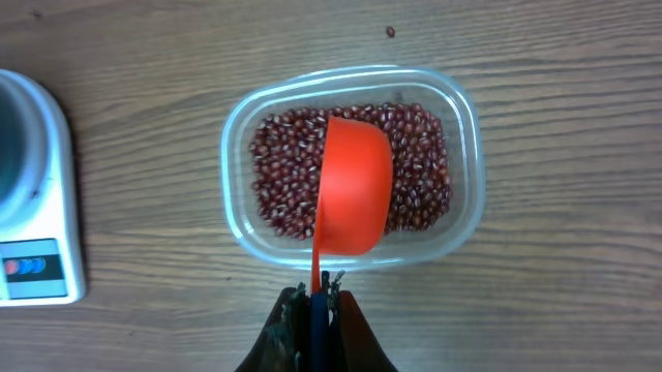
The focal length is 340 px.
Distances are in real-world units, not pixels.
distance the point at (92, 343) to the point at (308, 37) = 343 mm
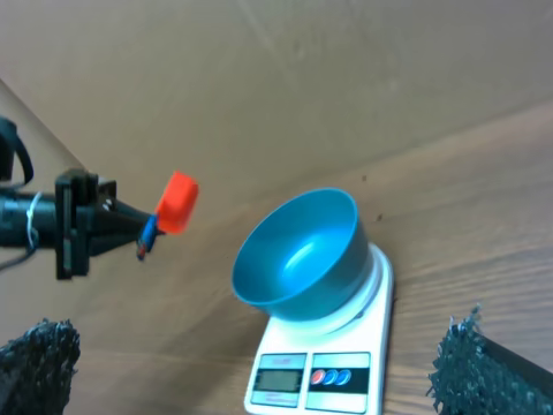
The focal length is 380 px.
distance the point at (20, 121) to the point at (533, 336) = 1067 mm
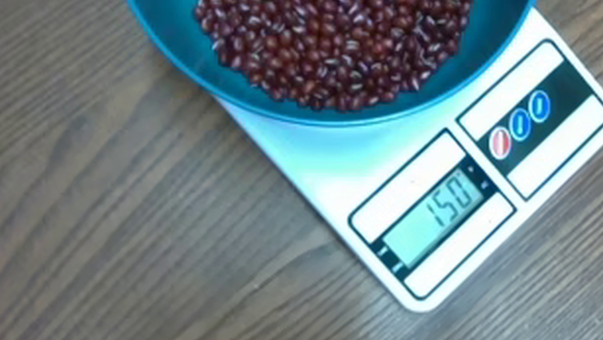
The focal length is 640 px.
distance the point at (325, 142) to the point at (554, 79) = 122 mm
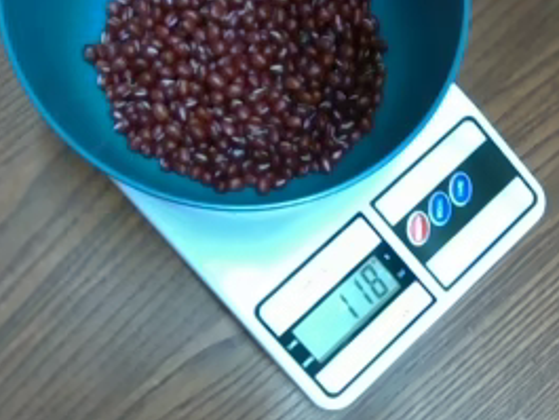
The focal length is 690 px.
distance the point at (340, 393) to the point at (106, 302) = 116 mm
